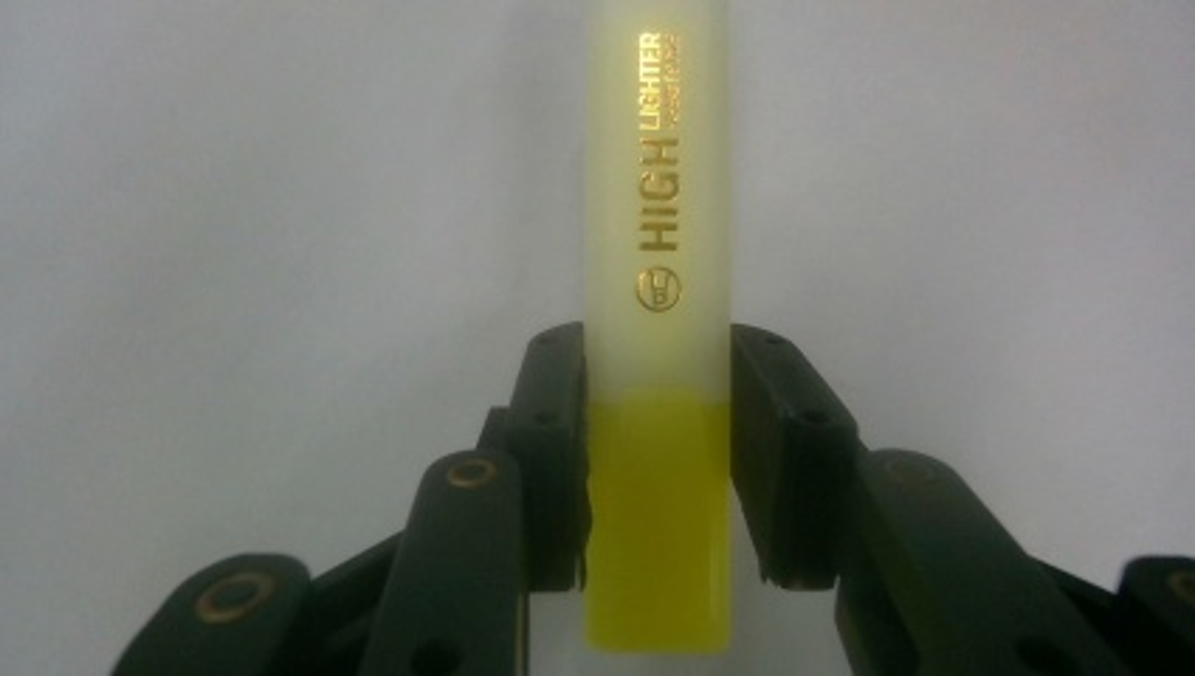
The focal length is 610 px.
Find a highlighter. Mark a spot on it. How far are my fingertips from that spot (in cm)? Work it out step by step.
Where the fingertips would meet: pixel (650, 378), depth: about 11.4 cm
Highlighter: pixel (658, 145), depth: about 8.3 cm
Forward = object depth - fingertip depth = 8.3 - 11.4 = -3.1 cm
Right of the fingertips: about -0.1 cm
Down from the fingertips: about -3.4 cm
Distance = sqrt(forward^2 + right^2 + down^2) = sqrt((-3.1)^2 + (-0.1)^2 + (-3.4)^2) = 4.6 cm
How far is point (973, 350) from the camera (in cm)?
13.8
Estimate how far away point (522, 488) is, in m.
0.069
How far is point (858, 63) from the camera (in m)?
0.149
